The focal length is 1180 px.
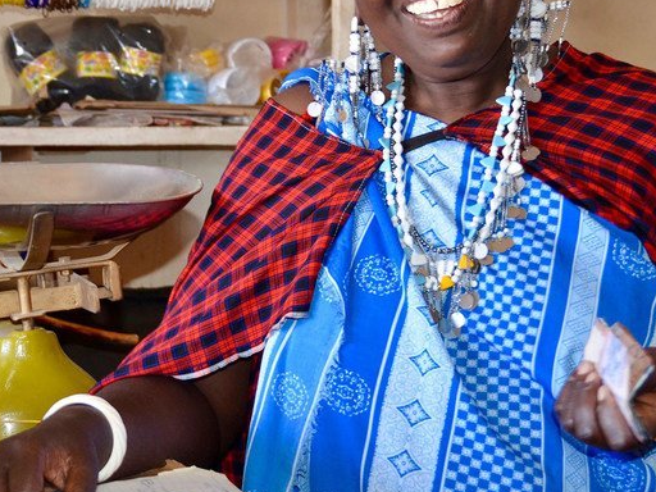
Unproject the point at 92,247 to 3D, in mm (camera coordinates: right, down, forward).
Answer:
(-325, 3, 1622)

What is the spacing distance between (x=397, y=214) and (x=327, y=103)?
0.21 metres

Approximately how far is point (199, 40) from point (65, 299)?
1.04 meters

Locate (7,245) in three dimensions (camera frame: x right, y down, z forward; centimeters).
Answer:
(-38, 0, 140)

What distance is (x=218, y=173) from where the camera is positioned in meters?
2.49

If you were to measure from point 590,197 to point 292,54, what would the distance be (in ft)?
3.45

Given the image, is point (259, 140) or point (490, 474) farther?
point (259, 140)

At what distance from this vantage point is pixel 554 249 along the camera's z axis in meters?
1.28

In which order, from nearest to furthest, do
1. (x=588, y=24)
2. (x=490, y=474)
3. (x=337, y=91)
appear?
(x=490, y=474) < (x=337, y=91) < (x=588, y=24)

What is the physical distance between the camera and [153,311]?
7.75ft

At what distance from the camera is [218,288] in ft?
4.46

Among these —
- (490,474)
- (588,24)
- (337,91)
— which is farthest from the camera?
(588,24)

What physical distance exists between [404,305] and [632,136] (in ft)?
1.02

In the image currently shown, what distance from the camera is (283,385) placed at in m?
1.30

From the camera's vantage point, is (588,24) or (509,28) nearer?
(509,28)

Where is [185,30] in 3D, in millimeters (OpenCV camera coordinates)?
(-267, -404, 2204)

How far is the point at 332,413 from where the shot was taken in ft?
4.19

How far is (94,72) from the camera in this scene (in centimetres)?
203

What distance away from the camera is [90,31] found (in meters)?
2.05

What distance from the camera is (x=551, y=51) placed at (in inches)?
56.2

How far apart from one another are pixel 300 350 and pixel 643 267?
0.38 m

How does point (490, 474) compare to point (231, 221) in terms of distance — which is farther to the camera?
point (231, 221)

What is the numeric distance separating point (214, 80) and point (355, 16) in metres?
0.74
